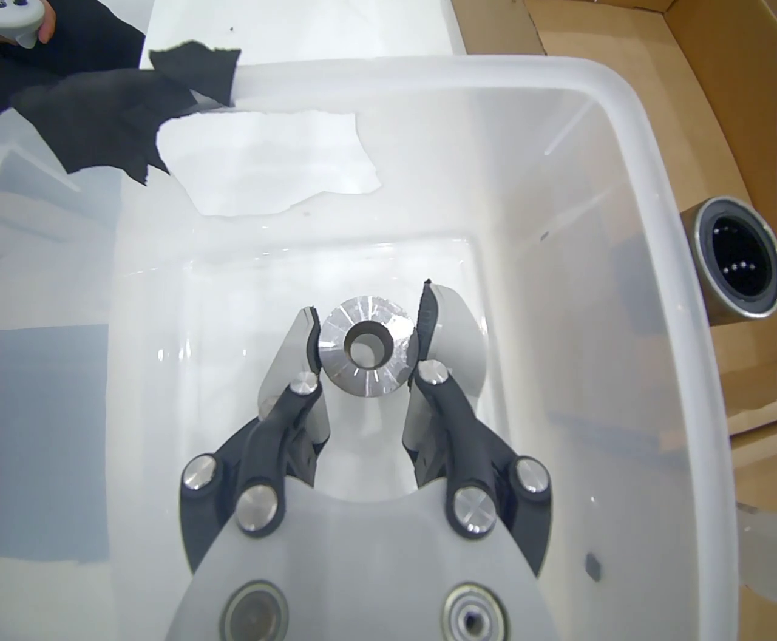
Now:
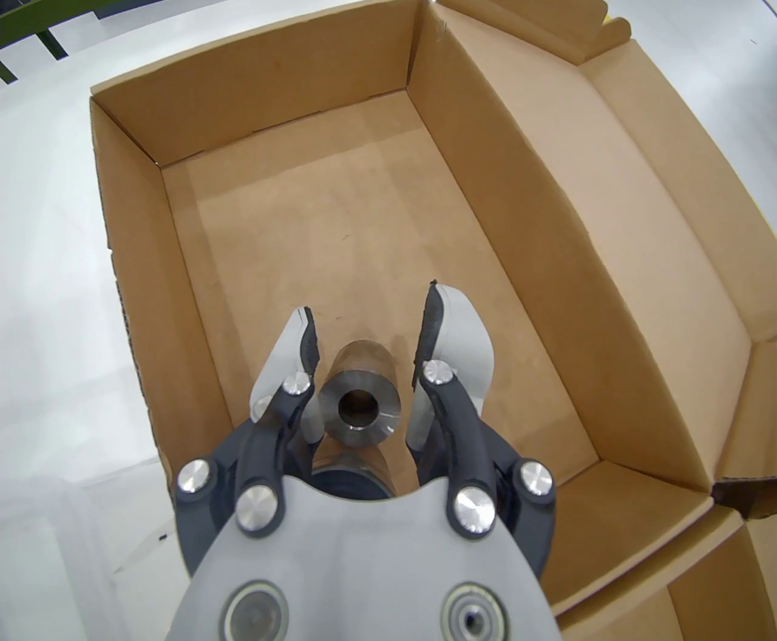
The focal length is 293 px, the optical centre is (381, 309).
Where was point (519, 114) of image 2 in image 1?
out of view
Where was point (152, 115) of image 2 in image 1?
out of view
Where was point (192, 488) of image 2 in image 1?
on the gripper
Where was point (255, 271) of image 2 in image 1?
hidden
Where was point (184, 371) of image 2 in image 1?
hidden
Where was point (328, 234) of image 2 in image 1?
hidden
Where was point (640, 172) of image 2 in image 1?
out of view
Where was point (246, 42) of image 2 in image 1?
out of view
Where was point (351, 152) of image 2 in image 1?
[623, 40]
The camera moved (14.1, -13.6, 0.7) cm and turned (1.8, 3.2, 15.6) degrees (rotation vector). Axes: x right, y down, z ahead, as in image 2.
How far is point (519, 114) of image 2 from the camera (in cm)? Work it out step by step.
In image 1: out of view, so can't triangulate
Depth by eye ≈ 15.3 cm
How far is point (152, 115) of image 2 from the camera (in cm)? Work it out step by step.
In image 1: out of view, so can't triangulate
Depth by eye ≈ 17.2 cm
